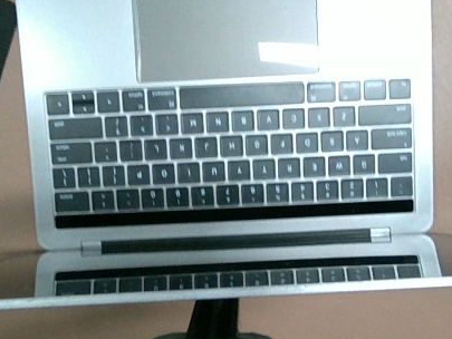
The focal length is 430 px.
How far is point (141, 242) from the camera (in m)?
0.33
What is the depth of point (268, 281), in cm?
31.3
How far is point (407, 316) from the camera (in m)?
0.34
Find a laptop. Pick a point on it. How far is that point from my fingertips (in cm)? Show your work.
Where the fingertips would meet: at (218, 316), depth ≈ 16.4 cm
Laptop: at (231, 109), depth ≈ 32.1 cm
Ahead = object depth − fingertip depth = 32.1 − 16.4 = 15.7 cm
Right of the fingertips ≈ 0.0 cm
Down from the fingertips ≈ -9.4 cm
Distance = √(ahead² + right² + down²) = √(15.7² + 0.0² + (-9.4)²) = 18.3 cm
